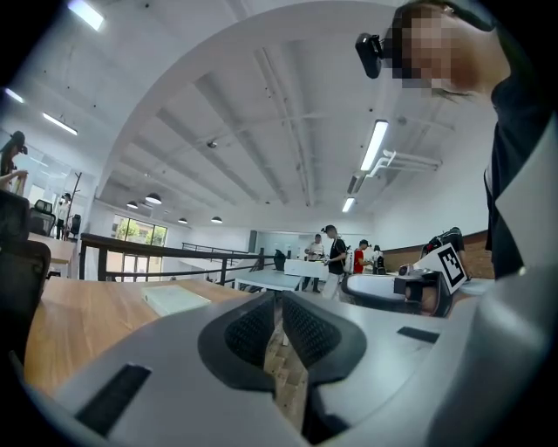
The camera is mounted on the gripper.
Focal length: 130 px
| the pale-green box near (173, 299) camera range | 50.4 cm |
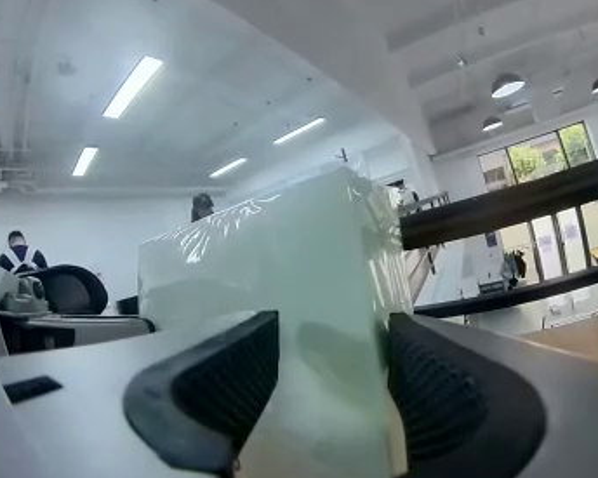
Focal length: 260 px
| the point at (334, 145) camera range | 588.4 cm |
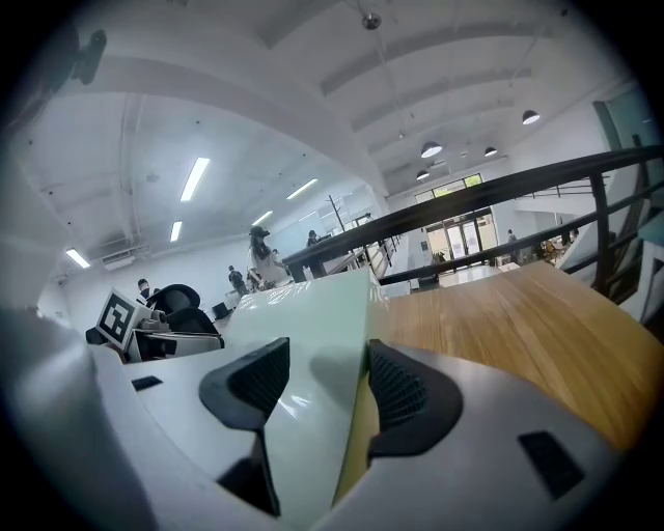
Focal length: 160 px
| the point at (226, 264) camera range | 600.1 cm |
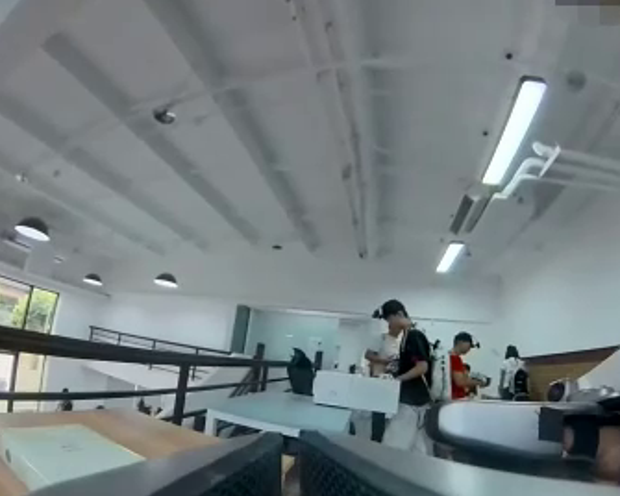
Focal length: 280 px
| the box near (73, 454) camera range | 37.8 cm |
